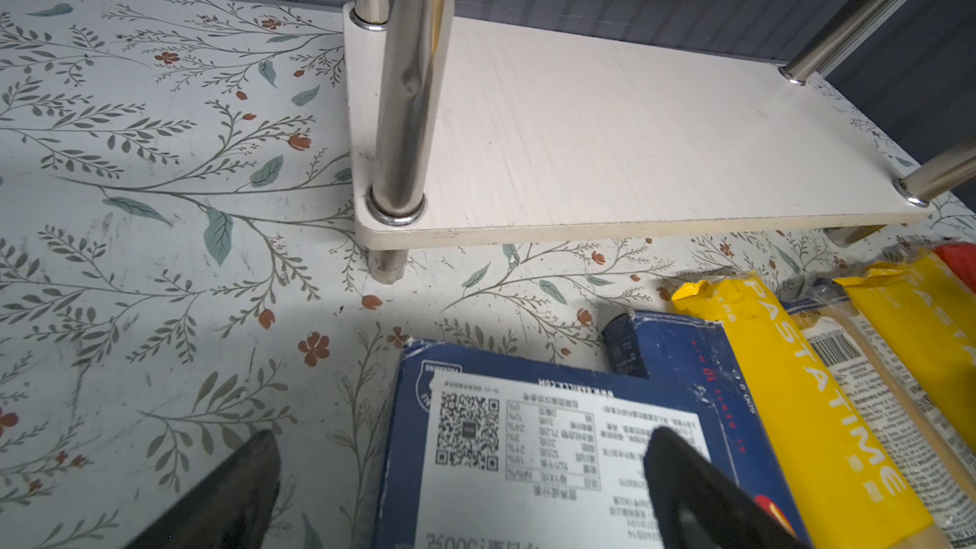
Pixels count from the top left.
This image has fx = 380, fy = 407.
How far should the hand move laterally to line up with the wide Barilla box at pixel column 515, row 484? Answer in a sentence.
Answer:
In the left-right direction, the wide Barilla box at pixel column 515, row 484 is displaced from the claw by 0.7 in to the right.
How far should the hand move laterally to line up with the outer yellow packet at pixel column 860, row 507? Answer in a sentence.
Answer:
In the left-right direction, the outer yellow packet at pixel column 860, row 507 is displaced from the claw by 8.6 in to the right.
How much further along its pointing direction must the tool tip go to reach the level of the outer yellow packet at pixel column 860, row 507? Answer in a sentence.
Answer:
Projected onto the approach axis, the distance from the fingertips to the outer yellow packet at pixel column 860, row 507 comes to 2.2 in.
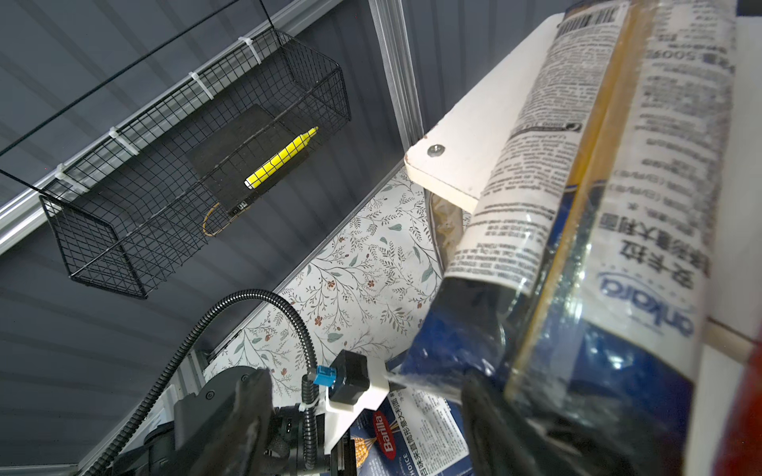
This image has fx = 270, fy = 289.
How far should the hand move laterally to line up with the slim SPAGHETTI box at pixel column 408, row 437? Answer in a sentence.
Answer:
In the left-right direction, the slim SPAGHETTI box is displaced from the claw by 2.1 in to the right.
How much further along its pointing direction must the tool tip go to reach the level of the slim SPAGHETTI box? Answer in a sentence.
Answer:
Projected onto the approach axis, the distance from the fingertips to the slim SPAGHETTI box comes to 4.9 in.
